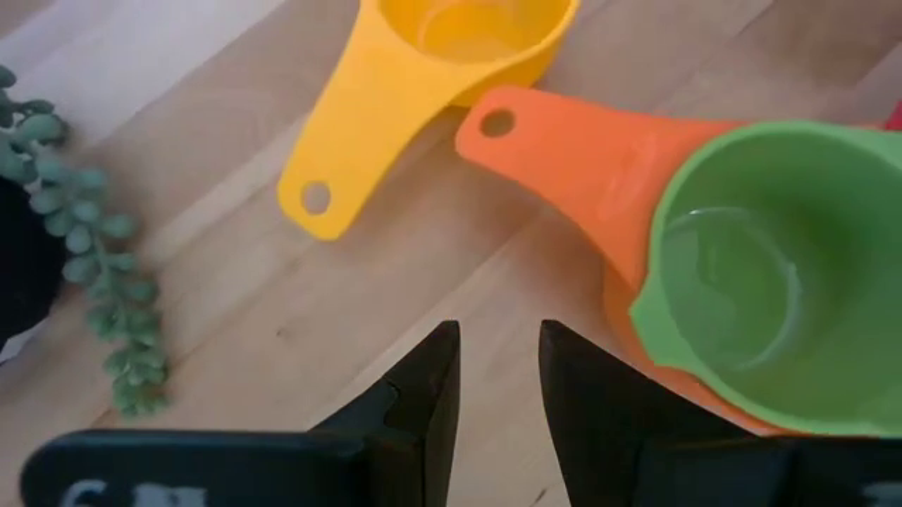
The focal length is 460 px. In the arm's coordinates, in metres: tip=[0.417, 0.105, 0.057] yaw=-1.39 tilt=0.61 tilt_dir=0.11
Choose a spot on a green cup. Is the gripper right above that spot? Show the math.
Green cup: pixel (763, 282)
Going straight down, the gripper lands at: (476, 351)
Offset right in the image ≈ 0.098 m
Offset up in the image ≈ 0.022 m
Image right, in the arm's axes = (cos(yaw), sin(yaw)) = (cos(-1.39), sin(-1.39)) = (0.180, -0.984)
Image up, in the arm's axes = (-sin(yaw), cos(yaw)) = (0.984, 0.180)
Move = offset right × image right + offset up × image up = 0.098 × (0.180, -0.984) + 0.022 × (0.984, 0.180) = (0.039, -0.092) m
Target = tip + move = (0.417, 0.105) + (0.039, -0.092) = (0.456, 0.013) m
Distance to move = √(0.039² + (-0.092)²) = 0.100 m
Lined up (within 0.02 m)? 0.100 ≥ 0.02, so no
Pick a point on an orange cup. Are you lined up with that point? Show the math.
Orange cup: pixel (578, 155)
Going straight down, the gripper lands at: (476, 351)
Offset right in the image ≈ 0.026 m
Offset up in the image ≈ 0.051 m
Image right, in the arm's axes = (cos(yaw), sin(yaw)) = (cos(-1.39), sin(-1.39)) = (0.180, -0.984)
Image up, in the arm's axes = (-sin(yaw), cos(yaw)) = (0.984, 0.180)
Move = offset right × image right + offset up × image up = 0.026 × (0.180, -0.984) + 0.051 × (0.984, 0.180) = (0.055, -0.016) m
Target = tip + move = (0.417, 0.105) + (0.055, -0.016) = (0.472, 0.089) m
Distance to move = √(0.055² + (-0.016)²) = 0.057 m
Lined up (within 0.02 m)? 0.057 ≥ 0.02, so no
